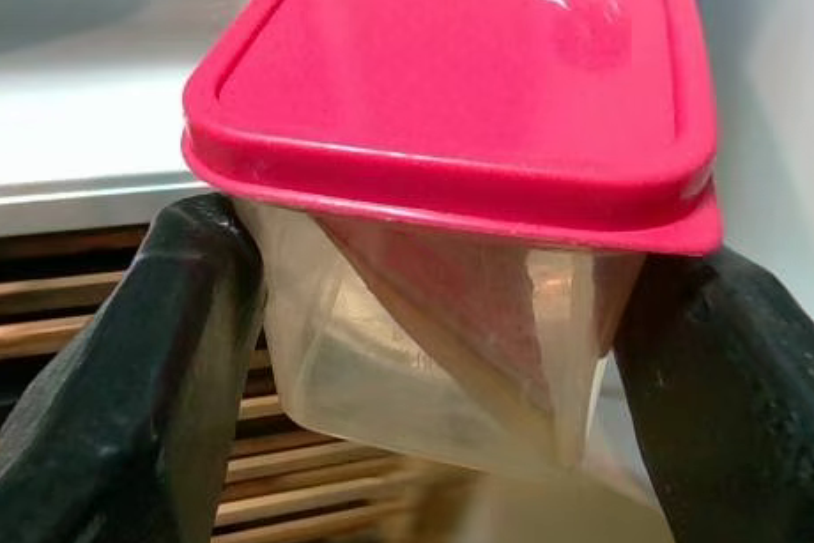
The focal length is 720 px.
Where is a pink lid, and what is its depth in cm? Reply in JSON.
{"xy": [476, 61], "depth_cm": 9.1}
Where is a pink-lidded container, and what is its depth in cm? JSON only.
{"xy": [453, 117], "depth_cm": 8.0}
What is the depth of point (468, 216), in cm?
7.6
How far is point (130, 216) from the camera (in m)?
0.350
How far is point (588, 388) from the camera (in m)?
0.097
